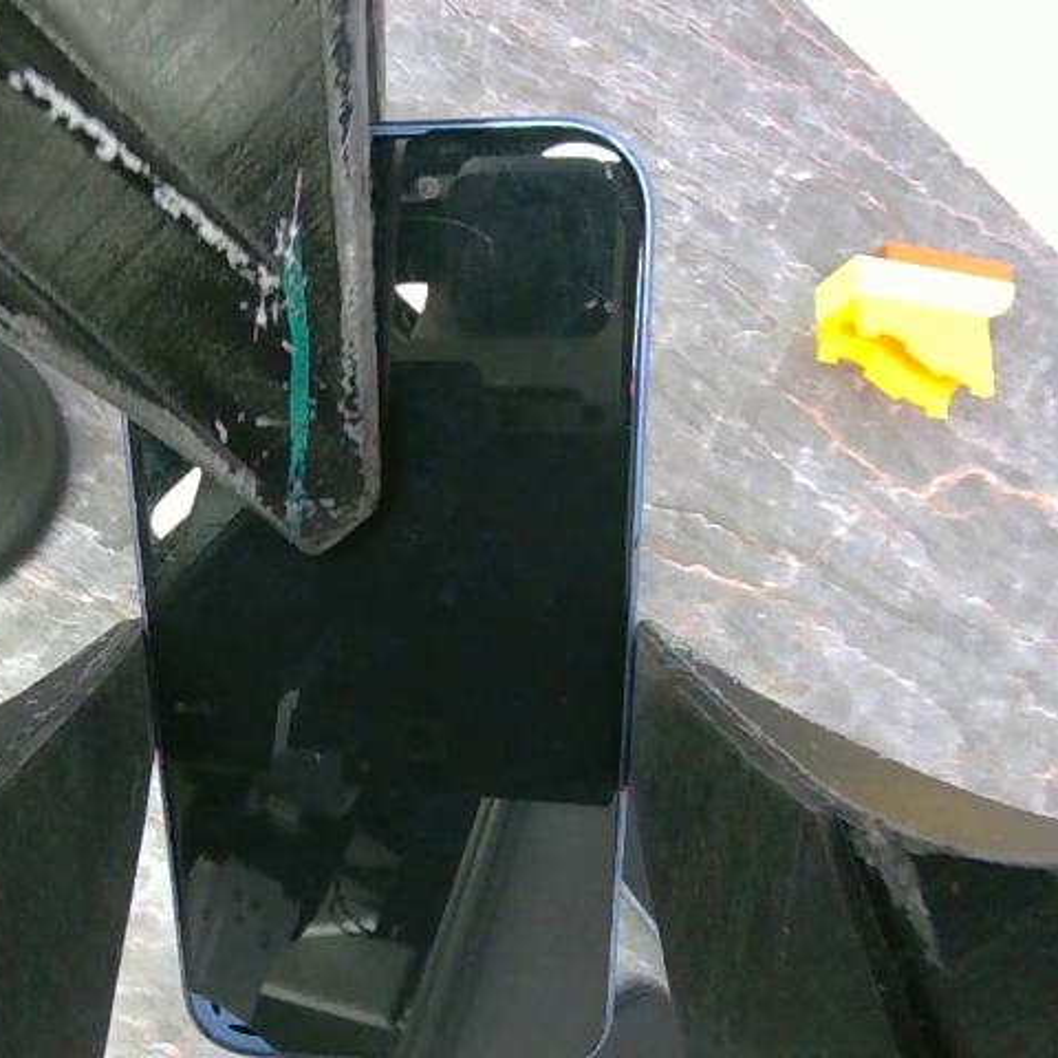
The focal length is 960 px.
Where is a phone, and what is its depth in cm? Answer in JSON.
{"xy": [391, 677], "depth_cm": 13.4}
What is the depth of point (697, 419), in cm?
41.9
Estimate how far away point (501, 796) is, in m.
0.14
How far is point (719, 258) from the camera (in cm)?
44.2
